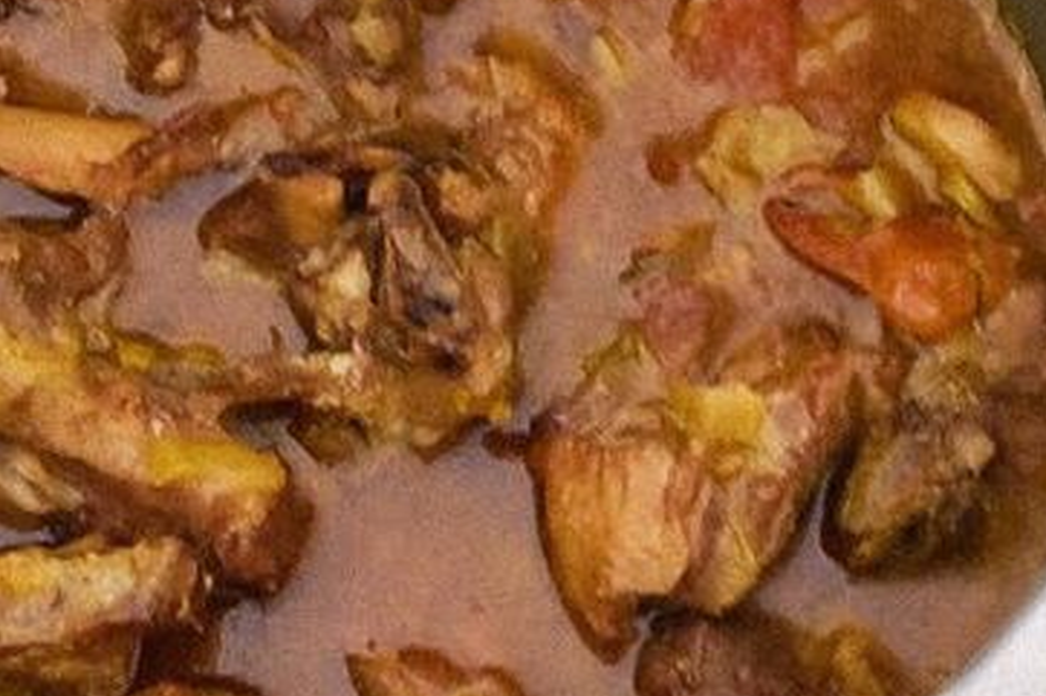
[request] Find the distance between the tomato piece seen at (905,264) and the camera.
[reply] 64.3 cm
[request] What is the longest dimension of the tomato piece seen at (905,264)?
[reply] 3.6 cm
